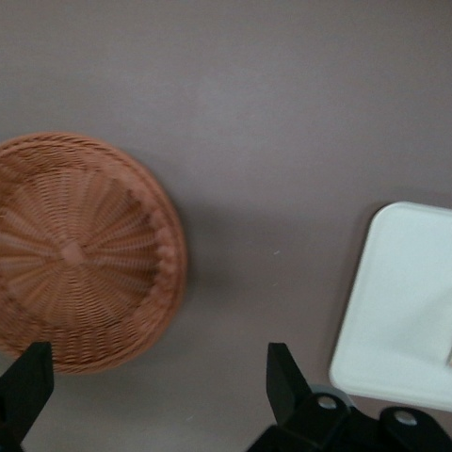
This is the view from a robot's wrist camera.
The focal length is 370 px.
Operator: Please say whether the basket near [66, 250] lies to the right of the robot's hand.
(A) No
(B) Yes
Robot: A
Operator: remaining end effector advance to the basket near [66, 250]?
(A) 304 mm
(B) 1189 mm
(C) 755 mm
(D) 479 mm
Robot: A
